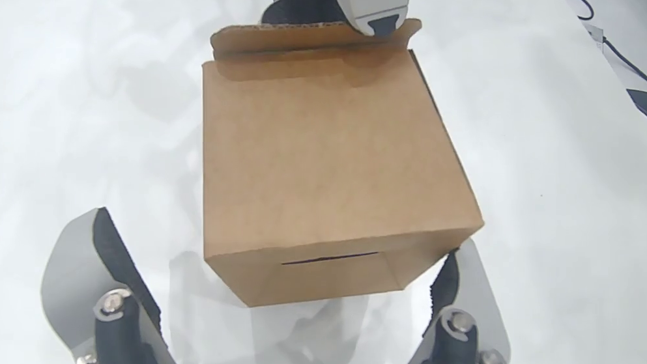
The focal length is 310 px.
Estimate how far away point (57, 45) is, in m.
0.231
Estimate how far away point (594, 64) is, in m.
0.241
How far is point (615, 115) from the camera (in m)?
0.221
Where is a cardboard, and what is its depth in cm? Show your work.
Location: (335, 185)
Edge pixels: (203, 168), (457, 157)
Span in pixels = √((457 - 203)² + (168 - 157)²) = 254 px
Real span ≈ 7.7 cm
Depth = focal length × real span / span in pixels = 310 × 7.7 / 254 = 9.4 cm
